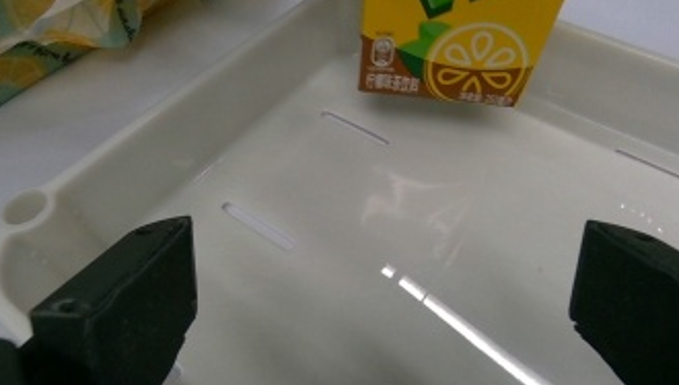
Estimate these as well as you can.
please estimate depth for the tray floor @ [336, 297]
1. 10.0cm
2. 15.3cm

2.

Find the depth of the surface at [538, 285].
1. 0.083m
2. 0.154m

2.

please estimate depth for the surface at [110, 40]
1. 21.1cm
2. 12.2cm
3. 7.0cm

1.

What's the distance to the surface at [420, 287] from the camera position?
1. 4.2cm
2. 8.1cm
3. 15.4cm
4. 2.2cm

3.

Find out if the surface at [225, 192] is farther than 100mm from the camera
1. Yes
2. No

1.

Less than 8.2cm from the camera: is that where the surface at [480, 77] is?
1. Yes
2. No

2.

